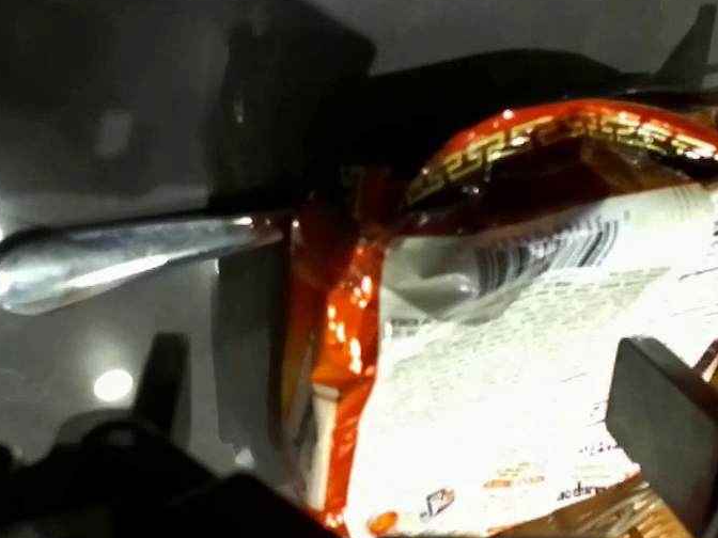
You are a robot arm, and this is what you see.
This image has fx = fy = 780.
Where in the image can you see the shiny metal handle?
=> [129, 257]
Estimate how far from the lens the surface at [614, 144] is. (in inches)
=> 7.2 inches
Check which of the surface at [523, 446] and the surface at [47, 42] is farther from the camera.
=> the surface at [523, 446]
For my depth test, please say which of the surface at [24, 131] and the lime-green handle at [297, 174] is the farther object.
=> This image doesn't seem to have a lime-green handle in it.
